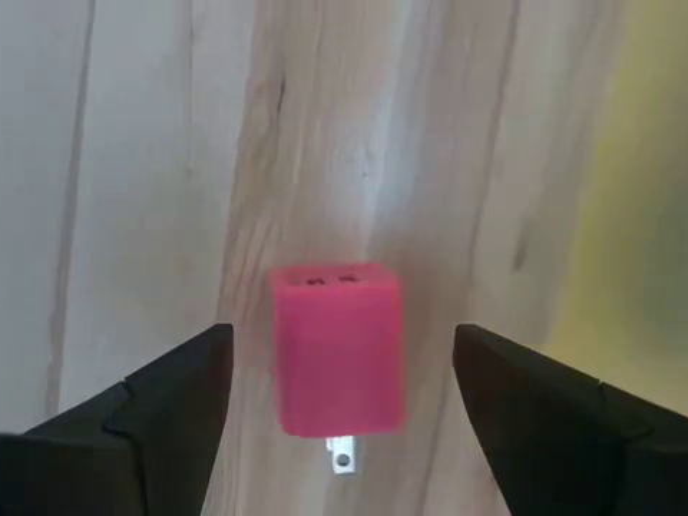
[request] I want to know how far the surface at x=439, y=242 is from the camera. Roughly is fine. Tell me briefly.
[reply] 15 centimetres, roughly.
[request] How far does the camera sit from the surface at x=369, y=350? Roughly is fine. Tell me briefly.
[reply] Approximately 12 centimetres.
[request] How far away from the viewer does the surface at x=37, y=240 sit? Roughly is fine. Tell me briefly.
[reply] Roughly 13 centimetres.
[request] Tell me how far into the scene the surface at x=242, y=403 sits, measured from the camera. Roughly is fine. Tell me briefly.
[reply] Estimated at 15 centimetres.
